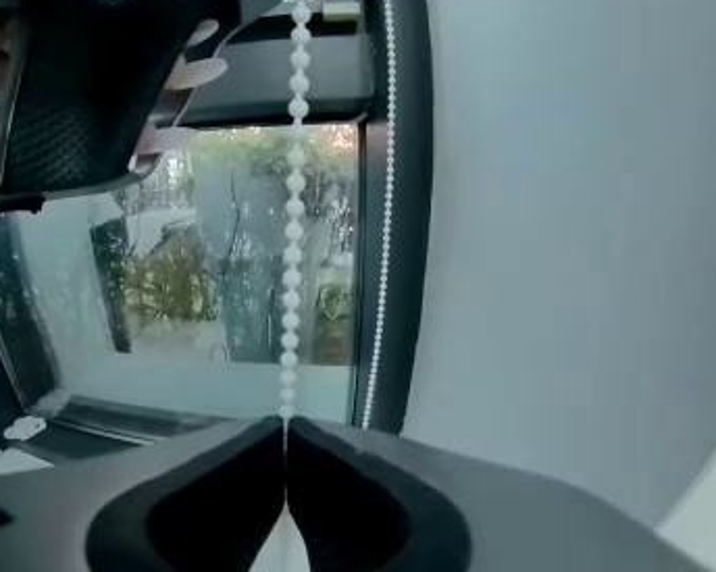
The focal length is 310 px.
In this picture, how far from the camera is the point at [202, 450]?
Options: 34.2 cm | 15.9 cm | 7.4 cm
7.4 cm
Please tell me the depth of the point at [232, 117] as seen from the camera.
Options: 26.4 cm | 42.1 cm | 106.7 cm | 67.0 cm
26.4 cm
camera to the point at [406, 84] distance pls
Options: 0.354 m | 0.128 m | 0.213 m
0.213 m
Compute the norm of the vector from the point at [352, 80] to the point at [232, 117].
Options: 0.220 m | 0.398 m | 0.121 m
0.121 m
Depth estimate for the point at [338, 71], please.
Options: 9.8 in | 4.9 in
9.8 in
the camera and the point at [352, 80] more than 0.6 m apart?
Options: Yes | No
No
